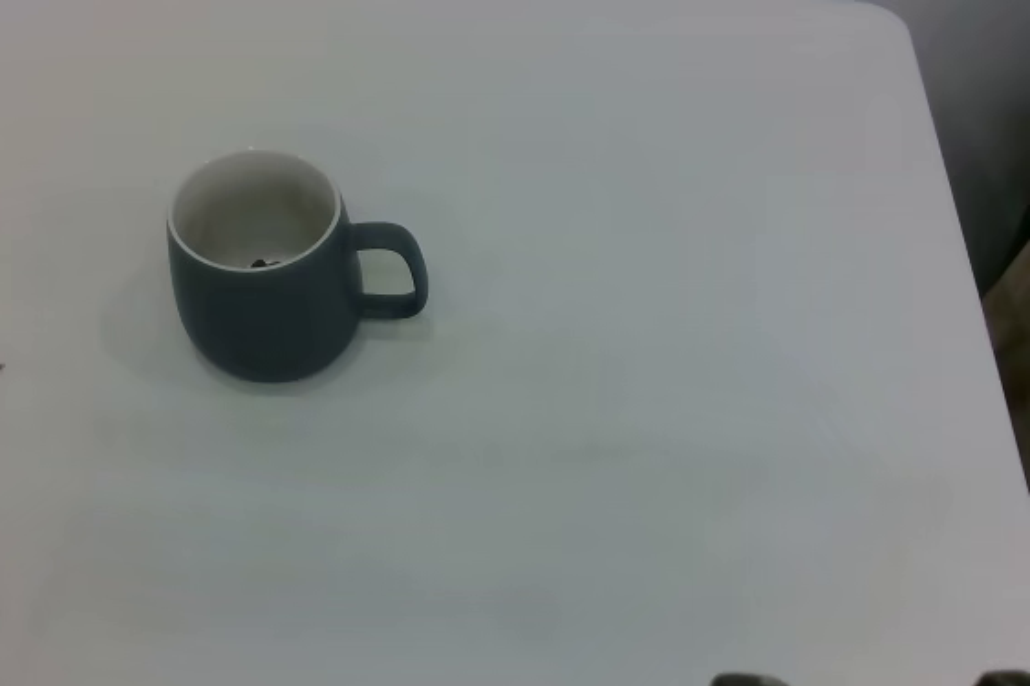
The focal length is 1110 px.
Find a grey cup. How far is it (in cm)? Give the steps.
Location: (266, 275)
Endpoints: (223, 158), (341, 353)
Apparent size = sqrt((341 - 223)**2 + (353 - 158)**2) = 228 px
True size ~ 10.8 cm
Depth = focal length * true size / apparent size = 1110 * 10.8 / 228 = 52.6 cm
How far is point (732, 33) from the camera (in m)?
0.693
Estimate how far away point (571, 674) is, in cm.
47.9
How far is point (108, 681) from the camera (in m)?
0.477
